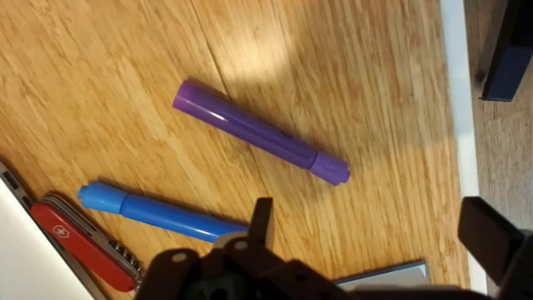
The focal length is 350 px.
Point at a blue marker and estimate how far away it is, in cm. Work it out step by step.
Position in the image: (163, 215)
Edge pixels: (78, 190), (231, 234)
Size in the image = sqrt((231 - 78)^2 + (234 - 190)^2) = 159 px
Real size: about 10.6 cm
Depth = focal length * real size / size in the image = 350 * 10.6 / 159 = 23.3 cm
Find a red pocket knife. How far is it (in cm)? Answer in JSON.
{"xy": [85, 243], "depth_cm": 23.9}
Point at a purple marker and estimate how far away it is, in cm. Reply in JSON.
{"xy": [252, 128], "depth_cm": 22.1}
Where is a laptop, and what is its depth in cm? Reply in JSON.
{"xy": [39, 277], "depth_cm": 25.0}
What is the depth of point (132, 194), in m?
0.25
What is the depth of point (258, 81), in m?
0.22
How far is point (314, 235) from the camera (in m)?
0.27
